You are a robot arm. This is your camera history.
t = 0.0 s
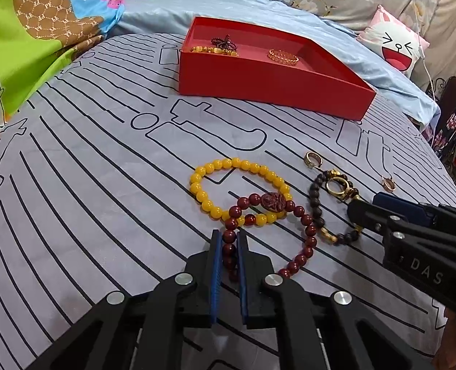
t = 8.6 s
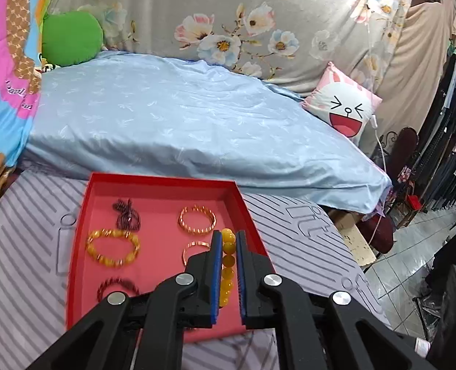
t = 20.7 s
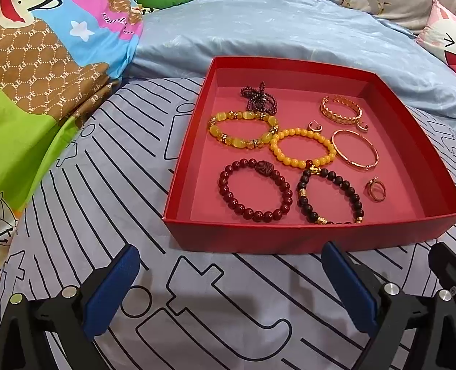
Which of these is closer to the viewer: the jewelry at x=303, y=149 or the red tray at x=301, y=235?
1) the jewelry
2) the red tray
2
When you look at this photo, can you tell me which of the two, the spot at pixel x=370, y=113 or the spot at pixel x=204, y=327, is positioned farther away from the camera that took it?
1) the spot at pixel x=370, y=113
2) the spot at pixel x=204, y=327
1
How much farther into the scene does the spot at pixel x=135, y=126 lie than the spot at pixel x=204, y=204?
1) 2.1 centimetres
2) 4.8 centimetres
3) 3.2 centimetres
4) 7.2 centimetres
4
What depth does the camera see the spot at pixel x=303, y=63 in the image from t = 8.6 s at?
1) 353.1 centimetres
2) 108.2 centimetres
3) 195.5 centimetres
2
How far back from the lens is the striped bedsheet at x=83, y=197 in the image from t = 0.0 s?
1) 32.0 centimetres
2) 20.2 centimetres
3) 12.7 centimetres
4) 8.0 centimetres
3
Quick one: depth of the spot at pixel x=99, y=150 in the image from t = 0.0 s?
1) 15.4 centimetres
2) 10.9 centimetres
1
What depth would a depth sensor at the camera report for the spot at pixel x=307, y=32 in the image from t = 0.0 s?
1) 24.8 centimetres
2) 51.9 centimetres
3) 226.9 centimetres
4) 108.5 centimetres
2
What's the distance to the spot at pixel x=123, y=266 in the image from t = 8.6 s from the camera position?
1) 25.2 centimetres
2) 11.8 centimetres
1
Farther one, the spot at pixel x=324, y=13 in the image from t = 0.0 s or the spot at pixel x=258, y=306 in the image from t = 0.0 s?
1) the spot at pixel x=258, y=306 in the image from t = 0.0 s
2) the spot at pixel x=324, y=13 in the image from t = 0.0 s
2
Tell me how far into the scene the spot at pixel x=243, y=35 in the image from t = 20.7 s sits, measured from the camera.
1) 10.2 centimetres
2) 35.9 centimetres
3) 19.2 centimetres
2
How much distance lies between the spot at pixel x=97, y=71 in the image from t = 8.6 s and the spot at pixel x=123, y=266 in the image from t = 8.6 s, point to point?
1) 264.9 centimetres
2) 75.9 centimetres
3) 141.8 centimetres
2
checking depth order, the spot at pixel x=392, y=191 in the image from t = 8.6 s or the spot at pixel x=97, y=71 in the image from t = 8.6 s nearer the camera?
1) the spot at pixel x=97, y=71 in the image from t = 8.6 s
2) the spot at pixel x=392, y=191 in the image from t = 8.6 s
1
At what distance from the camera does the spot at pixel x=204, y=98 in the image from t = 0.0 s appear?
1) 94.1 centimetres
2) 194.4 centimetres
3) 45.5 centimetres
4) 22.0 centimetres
4
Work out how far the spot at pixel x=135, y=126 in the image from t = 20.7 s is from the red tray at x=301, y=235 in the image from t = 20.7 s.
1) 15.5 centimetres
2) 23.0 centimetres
2
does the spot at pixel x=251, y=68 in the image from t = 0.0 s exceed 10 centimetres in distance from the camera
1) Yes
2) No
1
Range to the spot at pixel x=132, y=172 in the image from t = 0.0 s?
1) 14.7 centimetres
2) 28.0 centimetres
1
